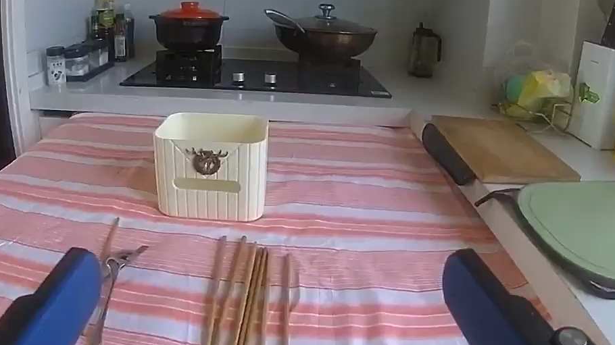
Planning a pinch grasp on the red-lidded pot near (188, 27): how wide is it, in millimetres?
205
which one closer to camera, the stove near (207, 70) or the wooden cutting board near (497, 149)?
wooden cutting board
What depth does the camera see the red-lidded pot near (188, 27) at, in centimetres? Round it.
121
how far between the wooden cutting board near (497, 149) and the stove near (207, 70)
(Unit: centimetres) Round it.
85
